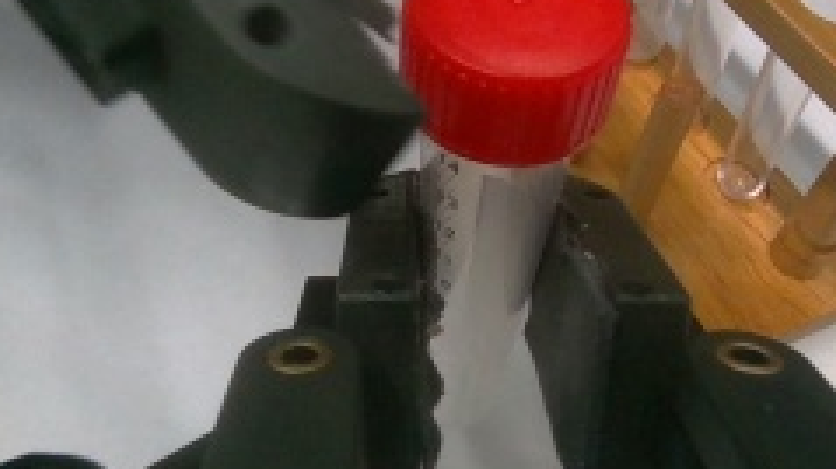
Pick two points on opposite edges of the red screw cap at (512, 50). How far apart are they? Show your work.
Real span ≈ 1.6 cm
Opposite edges: (404, 50), (624, 50)
Apparent span = 624 - 404 = 220 px
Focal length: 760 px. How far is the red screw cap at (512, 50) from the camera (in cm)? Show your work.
Distance = focal length * real span / apparent span = 760 * 1.6 / 220 = 5.5 cm
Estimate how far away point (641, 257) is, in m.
0.079
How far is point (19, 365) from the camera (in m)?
0.205
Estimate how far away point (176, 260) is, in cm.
22.5
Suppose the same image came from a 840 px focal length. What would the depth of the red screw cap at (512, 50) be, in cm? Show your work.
Distance = focal length * real span / apparent span = 840 * 1.6 / 220 = 6.1 cm
